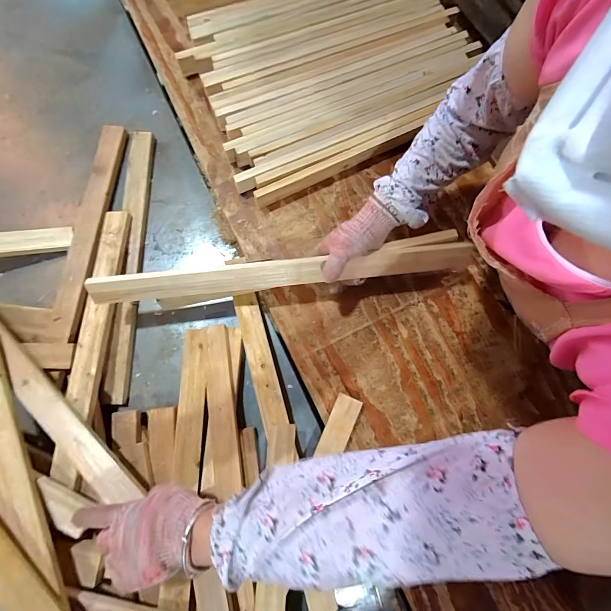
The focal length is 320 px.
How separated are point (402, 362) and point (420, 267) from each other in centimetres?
16.3

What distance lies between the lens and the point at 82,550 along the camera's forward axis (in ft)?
1.412

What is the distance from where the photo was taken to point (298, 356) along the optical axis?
0.543m

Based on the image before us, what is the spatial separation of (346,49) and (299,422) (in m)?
0.673

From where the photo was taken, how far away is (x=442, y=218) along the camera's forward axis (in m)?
0.581

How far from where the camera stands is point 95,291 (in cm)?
47.7

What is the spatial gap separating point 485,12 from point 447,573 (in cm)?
183.5

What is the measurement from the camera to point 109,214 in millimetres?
562

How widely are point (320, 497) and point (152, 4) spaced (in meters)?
0.920

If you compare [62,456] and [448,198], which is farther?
[448,198]

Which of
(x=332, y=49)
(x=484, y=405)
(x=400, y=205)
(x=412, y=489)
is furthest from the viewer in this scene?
(x=332, y=49)

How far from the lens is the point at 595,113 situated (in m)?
0.081

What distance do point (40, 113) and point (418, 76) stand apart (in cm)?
73.7

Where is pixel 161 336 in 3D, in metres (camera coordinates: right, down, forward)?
(-0.253, 0.055, 0.565)

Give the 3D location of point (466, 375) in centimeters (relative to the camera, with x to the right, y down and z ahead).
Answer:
(27.3, 11.8, 54.6)

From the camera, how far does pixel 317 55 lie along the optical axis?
23.20 inches

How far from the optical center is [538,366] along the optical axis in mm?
548

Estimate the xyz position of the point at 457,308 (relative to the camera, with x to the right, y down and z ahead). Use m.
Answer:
(0.264, 0.006, 0.562)

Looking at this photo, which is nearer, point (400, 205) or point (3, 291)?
point (400, 205)

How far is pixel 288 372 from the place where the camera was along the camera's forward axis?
1.841ft

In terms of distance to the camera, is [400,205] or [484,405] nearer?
[400,205]

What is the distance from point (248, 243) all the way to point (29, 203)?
17.23 inches

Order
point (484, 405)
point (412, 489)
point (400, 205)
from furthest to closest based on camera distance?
point (484, 405) > point (400, 205) > point (412, 489)
